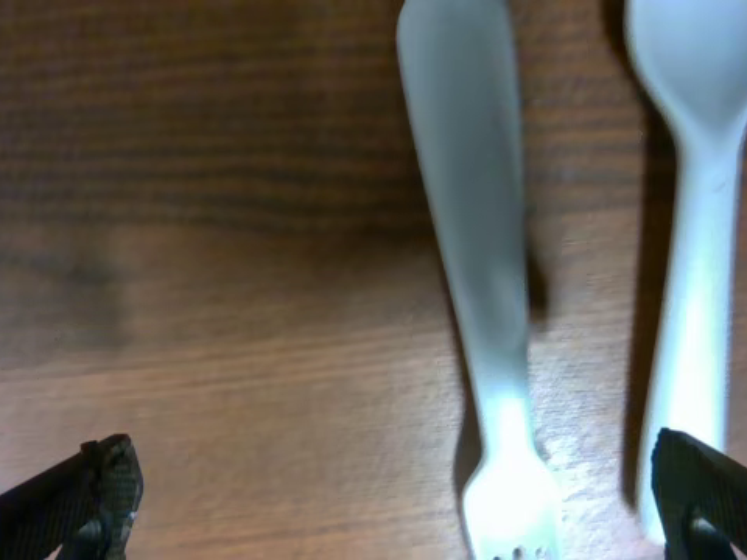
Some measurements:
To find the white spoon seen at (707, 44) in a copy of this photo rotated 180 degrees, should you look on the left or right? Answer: left
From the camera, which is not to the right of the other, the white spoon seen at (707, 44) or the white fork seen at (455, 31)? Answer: the white fork
